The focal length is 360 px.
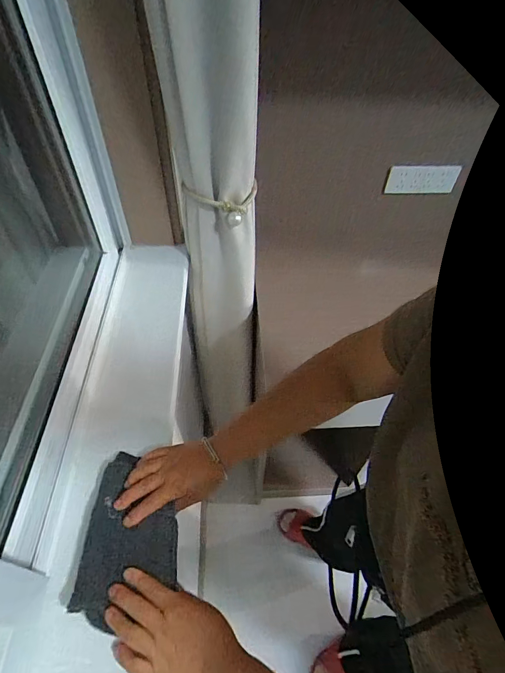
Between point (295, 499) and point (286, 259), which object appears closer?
point (286, 259)

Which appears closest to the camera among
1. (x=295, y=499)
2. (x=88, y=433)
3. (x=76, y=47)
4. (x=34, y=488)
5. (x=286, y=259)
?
(x=34, y=488)

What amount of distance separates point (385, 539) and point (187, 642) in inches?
9.24

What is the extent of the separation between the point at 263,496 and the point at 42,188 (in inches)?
45.21

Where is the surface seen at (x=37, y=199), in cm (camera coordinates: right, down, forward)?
(-47.2, -30.0, 78.2)

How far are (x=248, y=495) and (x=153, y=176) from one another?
107.2 cm

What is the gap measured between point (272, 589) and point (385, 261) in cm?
110.0

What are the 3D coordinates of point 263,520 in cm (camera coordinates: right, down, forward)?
(4.0, 65.3, 126.8)

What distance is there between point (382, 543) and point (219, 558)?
1.02 m

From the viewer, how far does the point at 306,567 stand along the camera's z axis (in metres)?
1.18

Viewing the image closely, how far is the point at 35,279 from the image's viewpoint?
2.810 ft

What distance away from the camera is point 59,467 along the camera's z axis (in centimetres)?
50.4

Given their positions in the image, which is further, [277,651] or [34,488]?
[277,651]

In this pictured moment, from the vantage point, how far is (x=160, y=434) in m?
0.58

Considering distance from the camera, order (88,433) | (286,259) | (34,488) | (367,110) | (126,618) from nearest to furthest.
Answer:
(126,618), (34,488), (88,433), (367,110), (286,259)

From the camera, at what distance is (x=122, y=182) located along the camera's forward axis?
32.13 inches

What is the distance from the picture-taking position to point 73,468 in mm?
513

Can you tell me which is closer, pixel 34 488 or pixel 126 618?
pixel 126 618

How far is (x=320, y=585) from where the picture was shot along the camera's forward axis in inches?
45.34

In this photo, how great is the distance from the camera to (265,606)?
114.5 cm

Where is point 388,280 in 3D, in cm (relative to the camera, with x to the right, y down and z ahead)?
(39.7, -16.4, 104.3)

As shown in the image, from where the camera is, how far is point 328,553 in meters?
1.07

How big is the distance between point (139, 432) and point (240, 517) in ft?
2.81
